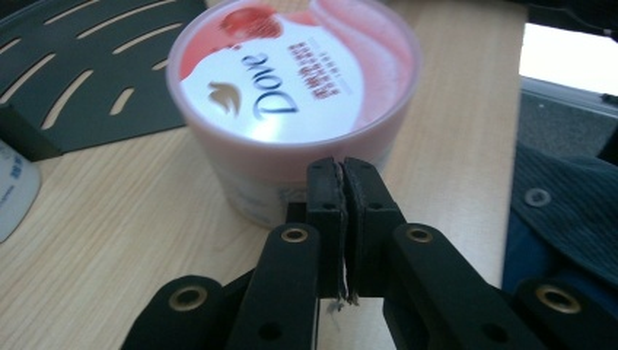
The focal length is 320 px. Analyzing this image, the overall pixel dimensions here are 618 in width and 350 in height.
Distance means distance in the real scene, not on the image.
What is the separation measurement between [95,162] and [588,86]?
1.33m

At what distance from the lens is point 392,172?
17.5cm

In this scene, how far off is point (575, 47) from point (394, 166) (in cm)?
130.5

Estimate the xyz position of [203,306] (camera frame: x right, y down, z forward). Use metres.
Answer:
(-0.019, 0.023, 0.056)

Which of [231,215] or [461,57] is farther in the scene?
[461,57]

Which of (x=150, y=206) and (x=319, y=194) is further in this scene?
(x=150, y=206)

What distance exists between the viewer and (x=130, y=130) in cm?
19.4

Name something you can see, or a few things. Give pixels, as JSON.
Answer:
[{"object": "Dove tub", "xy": [292, 110]}]

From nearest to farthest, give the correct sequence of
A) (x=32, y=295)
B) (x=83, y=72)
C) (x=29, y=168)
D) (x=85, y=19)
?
(x=32, y=295) → (x=29, y=168) → (x=83, y=72) → (x=85, y=19)

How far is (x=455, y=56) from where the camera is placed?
23.0cm

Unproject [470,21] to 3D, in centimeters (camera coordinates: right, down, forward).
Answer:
(13.0, -12.5, 25.3)

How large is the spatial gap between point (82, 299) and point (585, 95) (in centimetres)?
138.1

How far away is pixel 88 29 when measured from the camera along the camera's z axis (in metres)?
0.25

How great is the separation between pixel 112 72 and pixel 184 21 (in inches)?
2.83

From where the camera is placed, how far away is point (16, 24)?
258 millimetres

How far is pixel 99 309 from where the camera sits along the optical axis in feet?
0.46

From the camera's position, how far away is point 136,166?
0.18 meters

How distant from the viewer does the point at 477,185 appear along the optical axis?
17.0 cm
